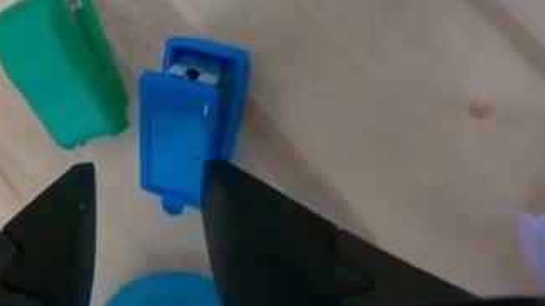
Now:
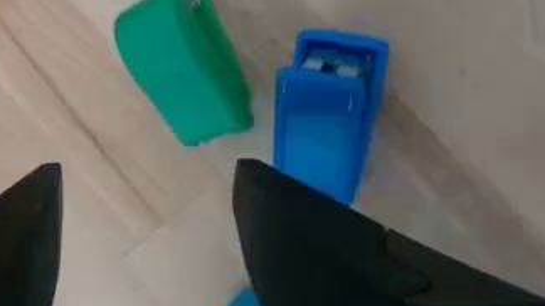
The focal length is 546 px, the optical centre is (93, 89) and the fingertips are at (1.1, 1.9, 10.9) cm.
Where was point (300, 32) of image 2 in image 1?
[169, 39]
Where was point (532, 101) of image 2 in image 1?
[372, 113]
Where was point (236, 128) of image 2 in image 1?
[109, 131]
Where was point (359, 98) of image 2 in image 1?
[216, 104]
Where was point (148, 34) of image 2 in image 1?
[25, 34]
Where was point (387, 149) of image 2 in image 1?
[249, 156]
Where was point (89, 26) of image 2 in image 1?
out of view
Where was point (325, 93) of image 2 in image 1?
[185, 98]
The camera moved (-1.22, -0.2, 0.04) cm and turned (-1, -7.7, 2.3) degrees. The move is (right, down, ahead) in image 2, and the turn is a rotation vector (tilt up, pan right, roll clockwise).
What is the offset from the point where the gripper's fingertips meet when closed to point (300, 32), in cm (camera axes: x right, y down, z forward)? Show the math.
Same point in image 1: (169, 39)
Lens distortion: small
Corrected for the turn = (169, 39) rotated by (1, 7.7, -2.3) degrees = (244, 23)
Parallax in x = 244 - 300 = -56 px
Pixels from centre = 244 - 93 = 151 px
Depth = (focal length * move right - pixels from centre * move ahead) / parallax = (546 * (-1.22) - 151 * 0.04) / (-56) = (-666.12 - 6.04) / (-56) = -672.16 / (-56) = 12.0 cm
Right of the camera = (x - centre x) * depth / focal length = (300 - 93) * 12.0 / 546 = 4.5 cm
Down from the camera = (y - centre y) * depth / focal length = (32 - 89) * 12.0 / 546 = -1.3 cm
Offset = (right, down, depth) - fingertips = (4.5, -1.3, 12.0) - (1.1, 1.9, 10.9) = (3.4, -3.2, 1.1) cm
Is that point where the fingertips would close? no
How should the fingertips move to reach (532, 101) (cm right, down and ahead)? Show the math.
Same point in image 1: (372, 113)
Lens distortion: small
Corrected for the turn = (372, 113) rotated by (1, 7.7, -2.3) degrees = (472, 91)
Parallax in x = 472 - 532 = -60 px
Pixels from centre = 472 - 93 = 379 px
Depth = (focal length * move right - pixels from centre * move ahead) / parallax = (546 * (-1.22) - 379 * 0.04) / (-60) = (-666.12 - 15.16) / (-60) = -681.28 / (-60) = 11.4 cm
Right of the camera = (x - centre x) * depth / focal length = (532 - 93) * 11.4 / 546 = 9.2 cm
Down from the camera = (y - centre y) * depth / focal length = (101 - 89) * 11.4 / 546 = 0.3 cm
Offset = (right, down, depth) - fingertips = (9.2, 0.3, 11.4) - (1.1, 1.9, 10.9) = (8.1, -1.6, 0.5) cm
Is that point where the fingertips would close? no
